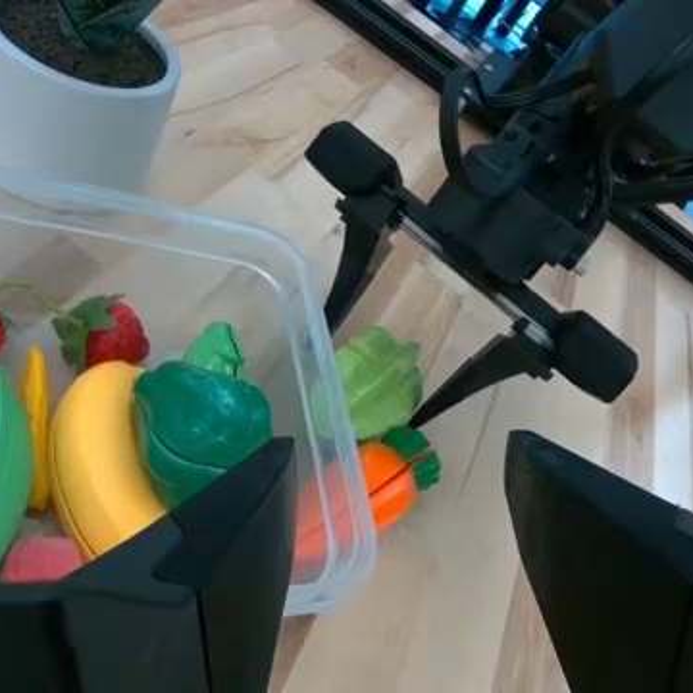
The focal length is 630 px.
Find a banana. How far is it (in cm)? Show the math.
Pixel: (106, 501)
Endpoints: (50, 468), (137, 454)
Apparent span = √((137 − 50)² + (468 − 454)²) = 88 px
Real span ≈ 3.1 cm
Distance = focal length × real span / apparent span = 630 × 3.1 / 88 = 22.2 cm
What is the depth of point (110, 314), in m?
0.260
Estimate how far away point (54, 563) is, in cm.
19.8
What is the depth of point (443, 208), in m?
0.291
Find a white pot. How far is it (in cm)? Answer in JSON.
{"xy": [68, 128], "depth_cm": 28.7}
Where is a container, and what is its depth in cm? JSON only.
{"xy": [79, 239], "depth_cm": 25.2}
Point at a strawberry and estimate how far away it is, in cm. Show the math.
Pixel: (101, 335)
Endpoints: (61, 346), (138, 321)
Apparent span = √((138 − 61)² + (346 − 321)²) = 81 px
Real span ≈ 3.4 cm
Distance = focal length × real span / apparent span = 630 × 3.4 / 81 = 26.4 cm
